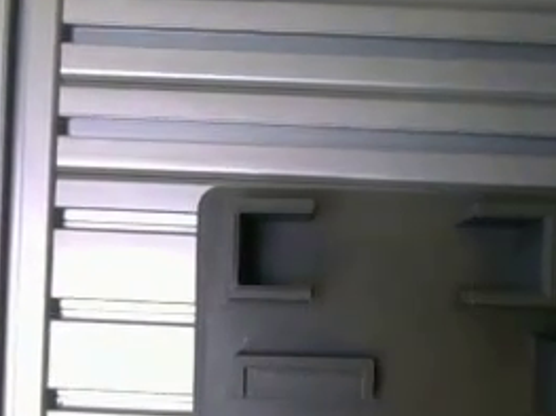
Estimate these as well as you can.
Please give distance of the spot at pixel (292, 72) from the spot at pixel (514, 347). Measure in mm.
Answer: 151 mm.
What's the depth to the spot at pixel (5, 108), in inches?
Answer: 14.5 in.
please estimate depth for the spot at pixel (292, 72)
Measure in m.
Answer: 0.371 m.
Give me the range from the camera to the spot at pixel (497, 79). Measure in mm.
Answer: 370 mm.
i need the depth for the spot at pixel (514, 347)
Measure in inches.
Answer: 13.9 in.
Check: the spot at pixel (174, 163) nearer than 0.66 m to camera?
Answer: Yep.
